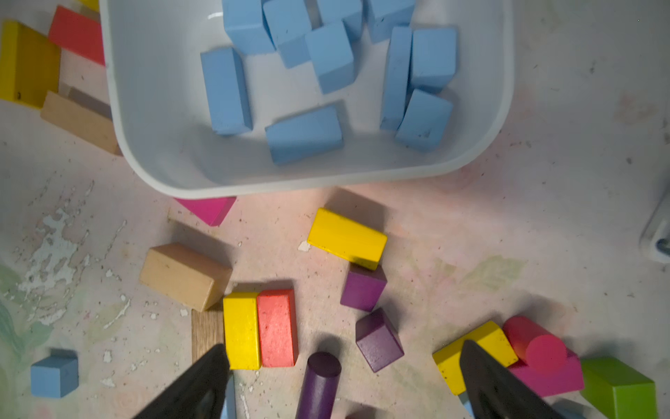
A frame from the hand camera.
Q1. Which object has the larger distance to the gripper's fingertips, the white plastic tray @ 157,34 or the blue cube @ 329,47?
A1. the white plastic tray

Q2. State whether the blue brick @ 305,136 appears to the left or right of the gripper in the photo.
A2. left

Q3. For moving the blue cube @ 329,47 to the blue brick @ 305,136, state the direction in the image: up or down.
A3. down

